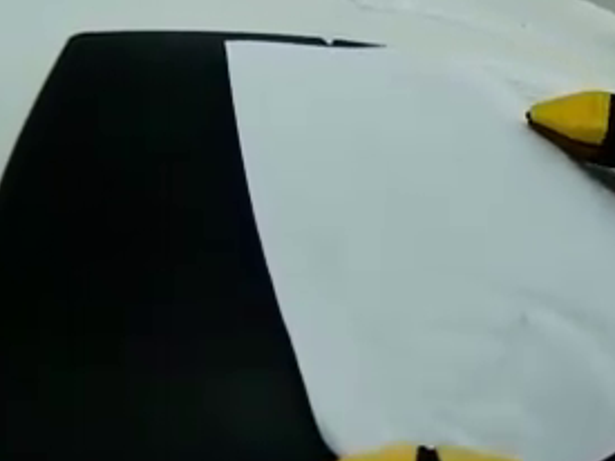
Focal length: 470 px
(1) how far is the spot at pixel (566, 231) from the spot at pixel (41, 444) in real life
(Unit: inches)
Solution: Going straight from the spot at pixel (41, 444) to the spot at pixel (566, 231) covers 8.9 in.
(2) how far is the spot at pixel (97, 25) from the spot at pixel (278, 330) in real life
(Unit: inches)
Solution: Going straight from the spot at pixel (278, 330) to the spot at pixel (97, 25) covers 10.7 in.
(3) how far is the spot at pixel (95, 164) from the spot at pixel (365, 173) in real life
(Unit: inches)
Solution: Going straight from the spot at pixel (365, 173) to the spot at pixel (95, 164) covers 4.8 in.
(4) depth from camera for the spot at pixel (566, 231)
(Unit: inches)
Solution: The spot at pixel (566, 231) lies at roughly 7.8 in from the camera.
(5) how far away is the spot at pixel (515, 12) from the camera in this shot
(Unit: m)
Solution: The distance between the lens and the spot at pixel (515, 12) is 0.595 m.
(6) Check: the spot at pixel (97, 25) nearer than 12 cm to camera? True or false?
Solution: False.
